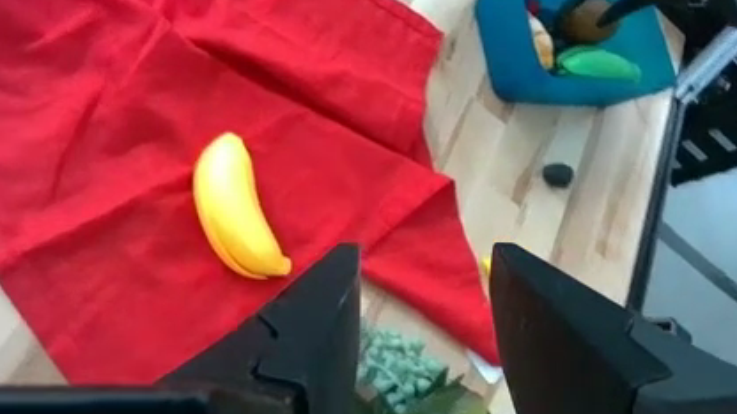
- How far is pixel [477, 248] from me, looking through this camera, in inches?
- 18 inches.
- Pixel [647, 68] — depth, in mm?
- 552 millimetres.
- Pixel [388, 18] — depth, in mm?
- 482 millimetres from the camera.
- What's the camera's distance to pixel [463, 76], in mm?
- About 508 millimetres from the camera.
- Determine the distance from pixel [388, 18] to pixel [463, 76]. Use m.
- About 0.08 metres apart.
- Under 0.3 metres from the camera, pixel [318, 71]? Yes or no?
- No
